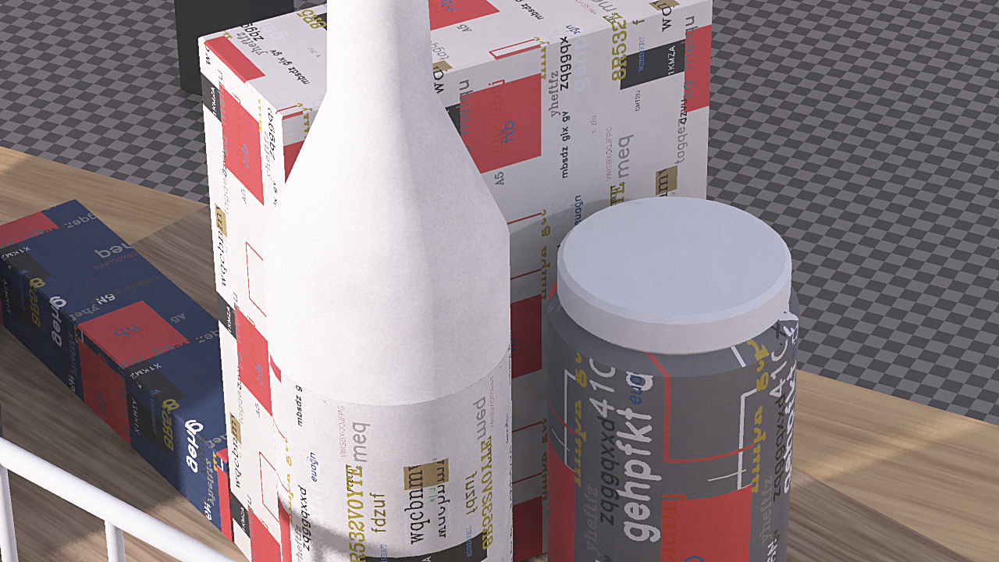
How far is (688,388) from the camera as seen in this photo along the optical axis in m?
0.964

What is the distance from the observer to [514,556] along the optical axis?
1.089 metres

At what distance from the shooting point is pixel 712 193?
2684 millimetres

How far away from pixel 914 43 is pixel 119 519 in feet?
6.864

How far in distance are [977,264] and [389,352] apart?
1.733 meters

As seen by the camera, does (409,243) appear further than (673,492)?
No

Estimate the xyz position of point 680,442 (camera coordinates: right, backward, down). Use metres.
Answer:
(0.059, -0.975, 0.052)

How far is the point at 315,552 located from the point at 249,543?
0.135m

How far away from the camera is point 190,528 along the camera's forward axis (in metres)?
1.111

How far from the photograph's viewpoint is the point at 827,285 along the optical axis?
100.64 inches

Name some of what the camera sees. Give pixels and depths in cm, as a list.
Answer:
- box (122,346): 114.6 cm

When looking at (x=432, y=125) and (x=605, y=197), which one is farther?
(x=605, y=197)

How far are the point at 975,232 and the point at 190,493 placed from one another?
1.598 m

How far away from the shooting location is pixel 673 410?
38.12 inches

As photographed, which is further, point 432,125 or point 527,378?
point 527,378

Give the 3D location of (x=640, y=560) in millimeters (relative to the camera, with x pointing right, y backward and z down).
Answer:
(47, -1003, 93)

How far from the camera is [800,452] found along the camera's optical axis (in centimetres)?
114.8

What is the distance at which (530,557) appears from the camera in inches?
43.03
